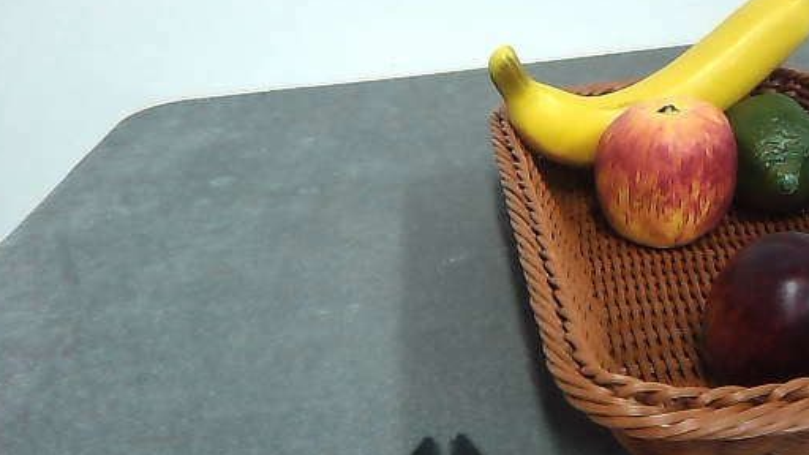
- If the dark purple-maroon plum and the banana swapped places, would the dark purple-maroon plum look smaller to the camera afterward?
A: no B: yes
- B
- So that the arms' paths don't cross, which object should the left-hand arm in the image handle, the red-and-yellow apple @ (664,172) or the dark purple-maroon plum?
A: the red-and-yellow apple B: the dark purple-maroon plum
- A
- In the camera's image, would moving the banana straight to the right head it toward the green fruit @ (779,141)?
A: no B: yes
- B
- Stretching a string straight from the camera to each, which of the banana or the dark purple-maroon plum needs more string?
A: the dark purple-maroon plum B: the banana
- B
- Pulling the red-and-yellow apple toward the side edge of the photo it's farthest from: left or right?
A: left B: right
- A
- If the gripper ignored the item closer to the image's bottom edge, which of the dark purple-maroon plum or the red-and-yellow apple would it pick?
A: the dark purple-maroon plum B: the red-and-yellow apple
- B
